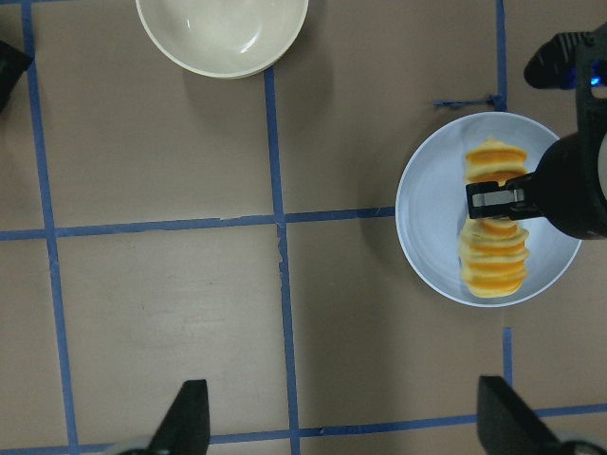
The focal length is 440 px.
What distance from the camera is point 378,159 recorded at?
47.0cm

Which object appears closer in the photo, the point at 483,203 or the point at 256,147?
the point at 483,203

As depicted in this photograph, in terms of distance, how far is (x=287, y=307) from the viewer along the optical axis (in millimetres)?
479

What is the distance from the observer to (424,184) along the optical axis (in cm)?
47.0

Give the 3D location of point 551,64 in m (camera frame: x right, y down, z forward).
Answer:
(0.163, -0.110, 0.292)

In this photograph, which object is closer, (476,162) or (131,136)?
(476,162)

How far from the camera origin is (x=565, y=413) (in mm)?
497

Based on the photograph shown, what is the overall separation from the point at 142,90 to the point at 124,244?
16.2 cm

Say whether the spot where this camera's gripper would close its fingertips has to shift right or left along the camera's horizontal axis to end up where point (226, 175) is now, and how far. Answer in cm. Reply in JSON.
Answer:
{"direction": "left", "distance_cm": 9.7}

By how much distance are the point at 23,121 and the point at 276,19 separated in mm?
282

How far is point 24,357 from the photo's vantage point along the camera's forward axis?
18.68 inches

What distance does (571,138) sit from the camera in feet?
0.922

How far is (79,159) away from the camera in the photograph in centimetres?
46.0

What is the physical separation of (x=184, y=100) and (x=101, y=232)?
0.164 m

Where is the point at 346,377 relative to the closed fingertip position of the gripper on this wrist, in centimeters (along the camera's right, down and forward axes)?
(3.2, 10.7, 32.7)

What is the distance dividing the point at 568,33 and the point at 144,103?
380 millimetres

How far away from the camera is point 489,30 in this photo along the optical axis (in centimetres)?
46.3

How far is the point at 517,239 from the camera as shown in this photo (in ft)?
1.399

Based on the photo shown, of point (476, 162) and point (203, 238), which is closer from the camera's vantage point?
point (476, 162)

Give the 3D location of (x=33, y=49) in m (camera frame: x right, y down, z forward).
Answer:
(-0.280, -0.185, 0.450)

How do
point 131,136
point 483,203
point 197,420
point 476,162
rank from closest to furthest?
1. point 197,420
2. point 483,203
3. point 476,162
4. point 131,136

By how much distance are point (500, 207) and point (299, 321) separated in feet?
0.793

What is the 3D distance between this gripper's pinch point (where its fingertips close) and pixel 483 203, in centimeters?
23.2

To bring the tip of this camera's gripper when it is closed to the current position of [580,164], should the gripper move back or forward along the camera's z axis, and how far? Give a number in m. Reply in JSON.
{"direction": "forward", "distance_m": 0.102}

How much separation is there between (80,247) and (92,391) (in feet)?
0.521

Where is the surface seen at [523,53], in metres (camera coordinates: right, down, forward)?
(0.230, -0.187, 0.466)

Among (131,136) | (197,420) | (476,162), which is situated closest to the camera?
(197,420)
